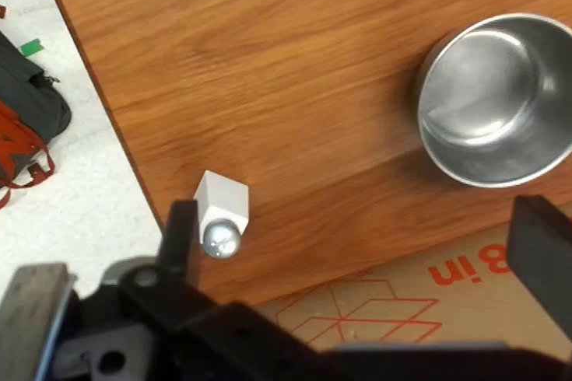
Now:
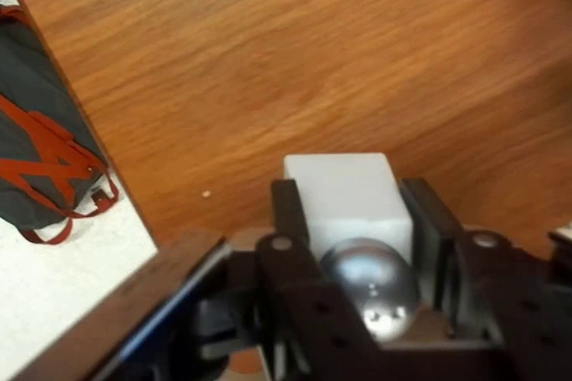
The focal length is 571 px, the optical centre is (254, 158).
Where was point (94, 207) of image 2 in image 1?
[30, 179]
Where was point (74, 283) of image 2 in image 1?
[3, 245]
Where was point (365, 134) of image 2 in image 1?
[295, 184]
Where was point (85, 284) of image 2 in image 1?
[15, 246]
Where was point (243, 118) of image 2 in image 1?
[225, 170]
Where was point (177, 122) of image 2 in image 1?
[185, 169]
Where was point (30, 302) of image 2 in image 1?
out of view
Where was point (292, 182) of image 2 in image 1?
moved
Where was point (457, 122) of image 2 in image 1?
[347, 180]
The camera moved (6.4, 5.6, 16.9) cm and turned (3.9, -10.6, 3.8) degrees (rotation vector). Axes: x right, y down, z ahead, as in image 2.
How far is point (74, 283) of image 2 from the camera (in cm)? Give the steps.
Match in image 1: (3, 245)
Lens distortion: small
Corrected for the turn = (3, 245) rotated by (-3.9, 10.6, -3.8) degrees = (125, 291)
Disparity in x = 125 - 74 = 51 px
Pixels from centre = 125 - 254 = -129 px
Depth = (focal length * move right - pixels from centre * move ahead) / disparity = (571 * 6.4 - (-129) * 16.9) / 51 = (3654.4 - (-2180.1)) / 51 = 5834.5 / 51 = 114.4 cm
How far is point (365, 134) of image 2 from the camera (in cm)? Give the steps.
Match in image 1: (295, 184)
Lens distortion: small
Corrected for the turn = (295, 184) rotated by (-3.9, 10.6, -3.8) degrees = (407, 218)
Disparity in y = 218 - 134 = 84 px
Pixels from centre = 218 - 158 = 60 px
Depth = (focal length * move down - pixels from centre * move ahead) / disparity = (571 * 5.6 - 60 * 16.9) / 84 = (3197.6 - 1014) / 84 = 2183.6 / 84 = 26.0 cm
